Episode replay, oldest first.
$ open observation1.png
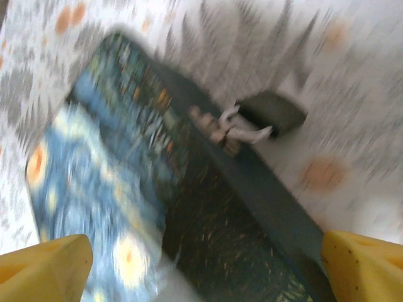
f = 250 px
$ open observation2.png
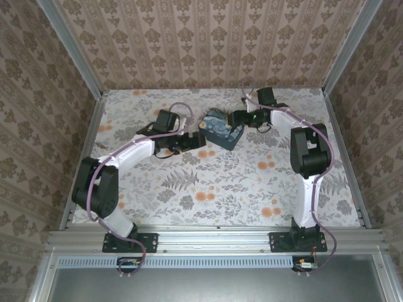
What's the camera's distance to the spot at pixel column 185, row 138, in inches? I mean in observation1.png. 4.0
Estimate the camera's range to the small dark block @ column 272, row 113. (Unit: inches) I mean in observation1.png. 5.2
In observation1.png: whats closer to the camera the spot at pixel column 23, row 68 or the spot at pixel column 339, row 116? spot at pixel column 339, row 116
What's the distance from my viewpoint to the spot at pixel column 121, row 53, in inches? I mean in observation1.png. 5.0
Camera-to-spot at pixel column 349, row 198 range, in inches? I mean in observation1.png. 5.0
